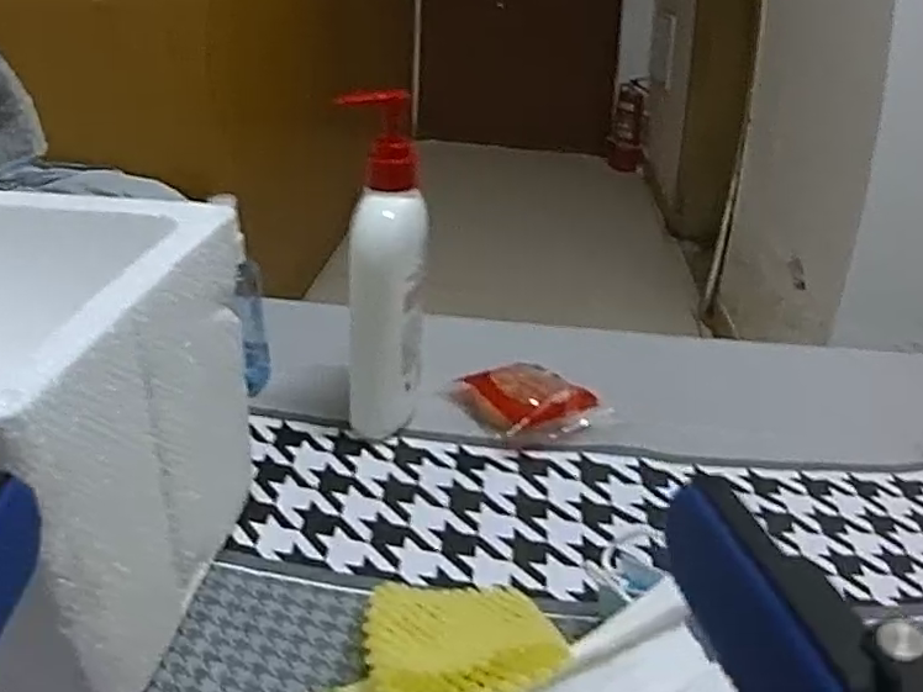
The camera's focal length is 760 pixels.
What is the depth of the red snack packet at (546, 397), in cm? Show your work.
Actual span ~ 8.5 cm
Opposite edges: (462, 402), (596, 395)
Apparent span = sqrt((596 - 462)**2 + (402 - 395)**2) = 134 px
Distance = focal length * actual span / apparent span = 760 * 8.5 / 134 = 48.2 cm
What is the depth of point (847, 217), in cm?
121.1
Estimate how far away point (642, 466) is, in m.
0.41
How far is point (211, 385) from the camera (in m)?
0.32
